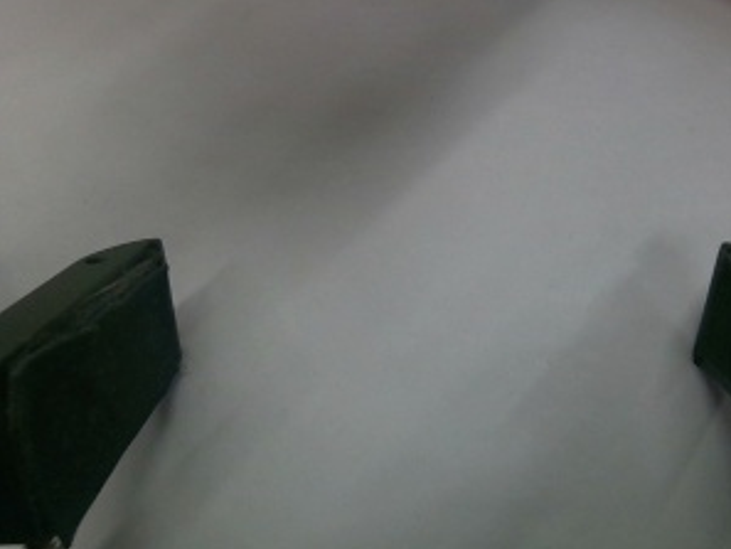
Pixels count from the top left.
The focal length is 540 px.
Query: Tell me how far into the scene the surface at 153,368 sits, measured from the camera.
Result: 0.082m
Query: Looking from the camera, how much further away is the surface at 510,220 than the surface at 35,316?
Result: 0.043m
Query: At what distance from the camera does the surface at 175,237 appear?
Result: 0.108m
Query: The surface at 40,104 from the surface at 175,237, distance?
Result: 0.048m
Query: Is the gap between the camera and the surface at 530,97 smaller than 0.09m?
Result: No
Query: How far is the surface at 510,220 away from the surface at 530,97?
Result: 0.033m
Query: What is the distance between the camera and the surface at 1,151?
Result: 0.117m
Query: Can you tell how far the surface at 40,104 is from the camera?
Result: 0.122m
